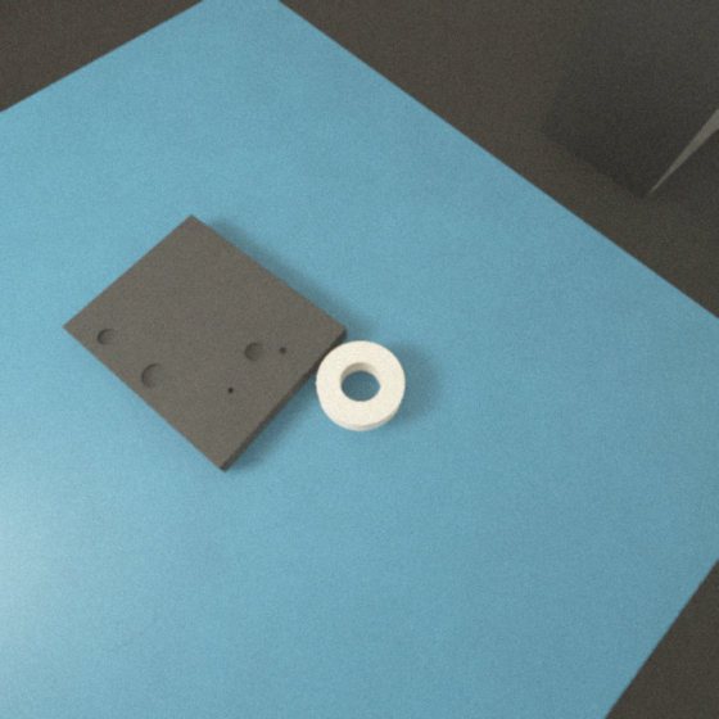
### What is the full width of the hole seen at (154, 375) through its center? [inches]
0.8 in

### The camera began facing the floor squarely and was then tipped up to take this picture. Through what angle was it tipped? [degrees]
22 deg

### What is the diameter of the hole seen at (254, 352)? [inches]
0.6 in

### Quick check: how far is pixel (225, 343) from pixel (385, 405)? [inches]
5.3 in

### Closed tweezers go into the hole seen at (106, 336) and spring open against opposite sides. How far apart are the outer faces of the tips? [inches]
0.6 in

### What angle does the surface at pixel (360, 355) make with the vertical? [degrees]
89 deg

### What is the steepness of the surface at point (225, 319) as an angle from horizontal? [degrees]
0 deg

